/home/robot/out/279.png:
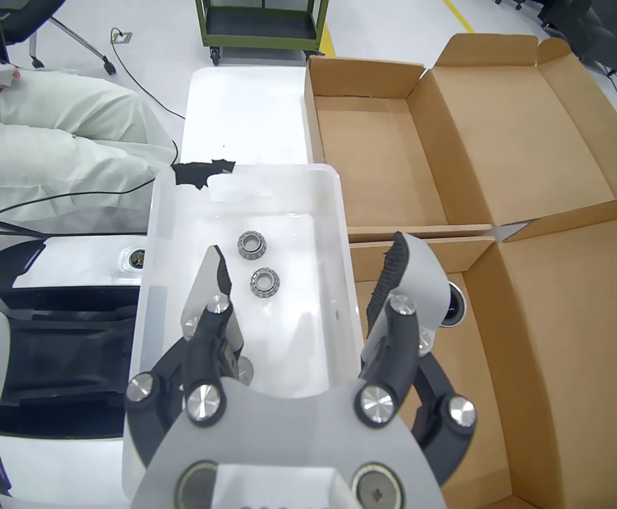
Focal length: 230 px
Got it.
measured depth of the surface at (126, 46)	4.1 feet.
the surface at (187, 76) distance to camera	4.0 feet.
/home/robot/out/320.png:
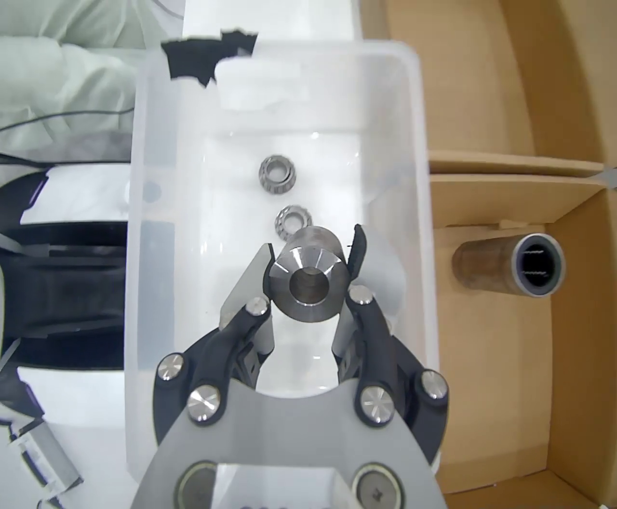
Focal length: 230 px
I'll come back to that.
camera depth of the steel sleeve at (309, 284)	0.4 feet.
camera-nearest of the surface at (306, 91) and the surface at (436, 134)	The surface at (306, 91).
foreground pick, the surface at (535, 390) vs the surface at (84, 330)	The surface at (535, 390).
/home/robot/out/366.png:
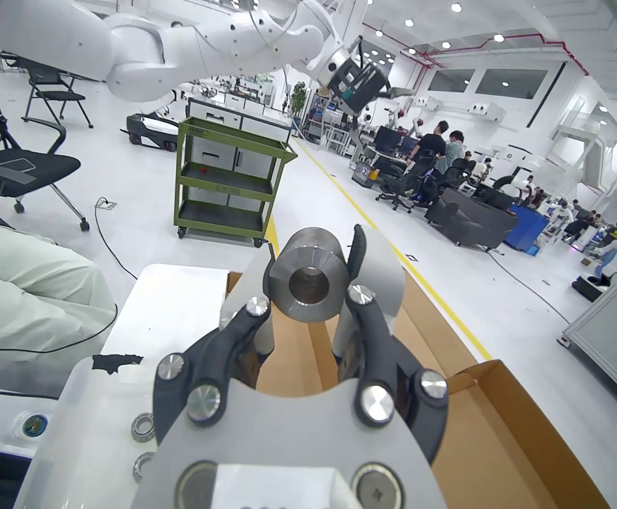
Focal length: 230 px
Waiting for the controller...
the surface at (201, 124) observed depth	4.8 feet.
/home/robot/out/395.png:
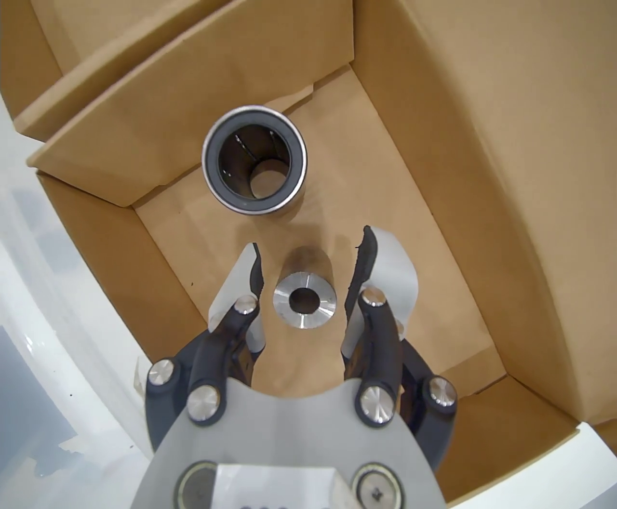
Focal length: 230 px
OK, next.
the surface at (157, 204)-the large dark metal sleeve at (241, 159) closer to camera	The large dark metal sleeve at (241, 159).
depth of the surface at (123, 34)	0.3 feet.
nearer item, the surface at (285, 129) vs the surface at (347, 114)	The surface at (285, 129).
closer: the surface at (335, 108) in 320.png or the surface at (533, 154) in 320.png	The surface at (335, 108) in 320.png.
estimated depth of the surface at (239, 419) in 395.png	0.2 feet.
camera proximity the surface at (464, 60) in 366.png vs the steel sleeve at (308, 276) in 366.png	The steel sleeve at (308, 276) in 366.png.
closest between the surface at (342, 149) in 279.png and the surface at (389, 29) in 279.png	The surface at (342, 149) in 279.png.
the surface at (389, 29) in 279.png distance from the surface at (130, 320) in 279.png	7.4 feet.
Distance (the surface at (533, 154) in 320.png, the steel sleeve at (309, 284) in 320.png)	1.1 feet.
